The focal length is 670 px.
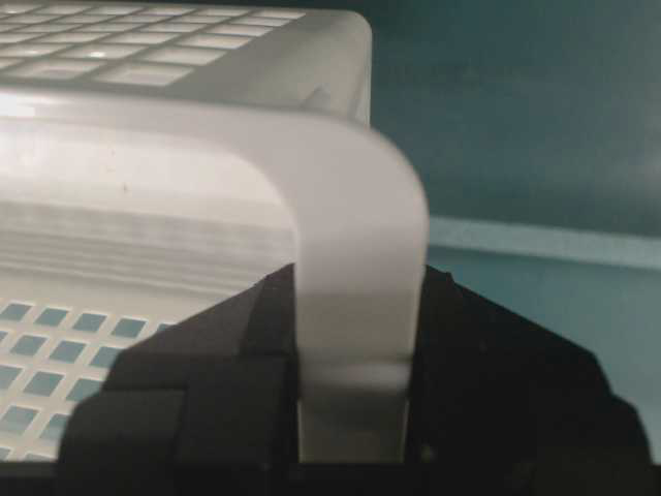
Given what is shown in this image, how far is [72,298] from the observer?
26.1 cm

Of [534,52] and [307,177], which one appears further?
[534,52]

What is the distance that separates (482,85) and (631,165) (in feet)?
0.183

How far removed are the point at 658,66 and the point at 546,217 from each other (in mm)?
60

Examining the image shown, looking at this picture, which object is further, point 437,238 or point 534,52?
point 437,238

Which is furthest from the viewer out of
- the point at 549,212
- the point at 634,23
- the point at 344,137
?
the point at 549,212

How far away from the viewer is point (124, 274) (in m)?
0.261

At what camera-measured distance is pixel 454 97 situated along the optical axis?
22.1 cm

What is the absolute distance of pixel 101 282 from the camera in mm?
262

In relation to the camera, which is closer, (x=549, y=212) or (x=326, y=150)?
(x=326, y=150)

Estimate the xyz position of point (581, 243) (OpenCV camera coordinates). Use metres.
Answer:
(0.091, -0.005, 0.239)

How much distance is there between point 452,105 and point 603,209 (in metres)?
0.063

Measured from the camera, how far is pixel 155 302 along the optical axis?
25.3 centimetres

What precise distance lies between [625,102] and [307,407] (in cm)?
15.6

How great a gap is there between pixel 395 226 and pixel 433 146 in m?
0.143

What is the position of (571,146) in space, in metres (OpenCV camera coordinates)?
(0.081, -0.037, 0.220)

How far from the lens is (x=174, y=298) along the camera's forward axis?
9.97 inches

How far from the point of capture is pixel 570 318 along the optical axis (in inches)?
10.13

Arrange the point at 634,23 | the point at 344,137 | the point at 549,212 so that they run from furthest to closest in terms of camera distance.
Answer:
the point at 549,212
the point at 634,23
the point at 344,137

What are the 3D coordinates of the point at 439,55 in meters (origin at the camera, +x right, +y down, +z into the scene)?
(0.036, -0.064, 0.214)

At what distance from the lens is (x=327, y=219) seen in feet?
0.312

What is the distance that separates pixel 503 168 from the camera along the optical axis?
0.755 ft
